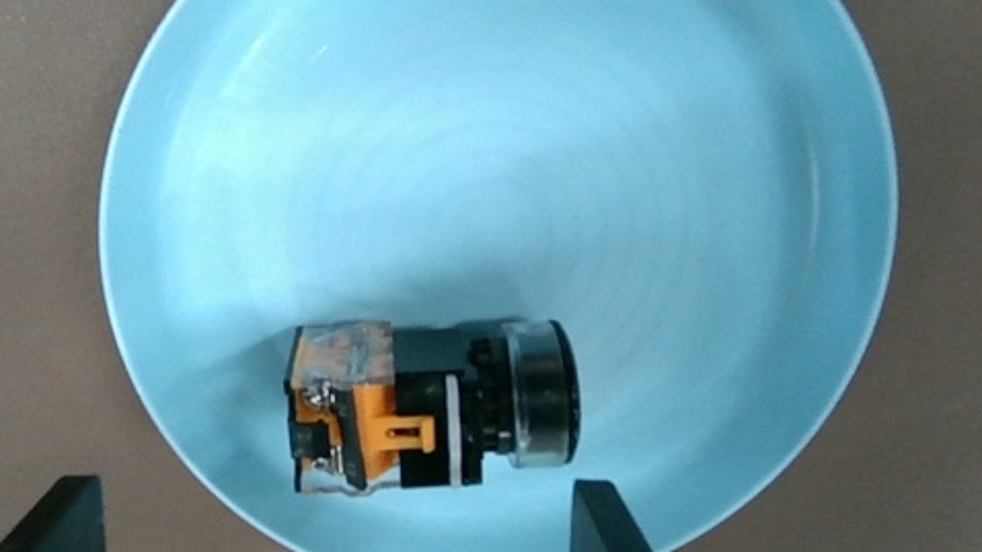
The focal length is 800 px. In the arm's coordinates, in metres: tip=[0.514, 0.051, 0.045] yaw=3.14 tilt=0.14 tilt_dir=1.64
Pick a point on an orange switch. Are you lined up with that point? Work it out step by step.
Orange switch: pixel (432, 407)
Spot straight below the gripper: (340, 476)
Error right in the image ≈ 0.021 m
Error up in the image ≈ 0.017 m
Image right, in the arm's axes = (cos(yaw), sin(yaw)) = (cos(3.14), sin(3.14)) = (-1.000, 0.002)
Image up, in the arm's axes = (-sin(yaw), cos(yaw)) = (-0.002, -1.000)
Move = error right × image right + error up × image up = 0.021 × (-1.000, 0.002) + 0.017 × (-0.002, -1.000) = (-0.021, -0.017) m
Goal = tip + move = (0.514, 0.051) + (-0.021, -0.017) = (0.493, 0.034) m
Distance to move = √((-0.021)² + (-0.017)²) = 0.027 m
Lined up (within 0.02 m)? 0.027 ≥ 0.02, so no
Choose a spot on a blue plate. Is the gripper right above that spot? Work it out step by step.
Blue plate: pixel (586, 29)
Spot straight below the gripper: (340, 476)
Error right in the image ≈ 0.061 m
Error up in the image ≈ 0.098 m
Image right, in the arm's axes = (cos(yaw), sin(yaw)) = (cos(3.14), sin(3.14)) = (-1.000, 0.002)
Image up, in the arm's axes = (-sin(yaw), cos(yaw)) = (-0.002, -1.000)
Move = error right × image right + error up × image up = 0.061 × (-1.000, 0.002) + 0.098 × (-0.002, -1.000) = (-0.061, -0.098) m
Goal = tip + move = (0.514, 0.051) + (-0.061, -0.098) = (0.453, -0.047) m
Distance to move = √((-0.061)² + (-0.098)²) = 0.115 m
Lined up (within 0.02 m)? 0.115 ≥ 0.02, so no
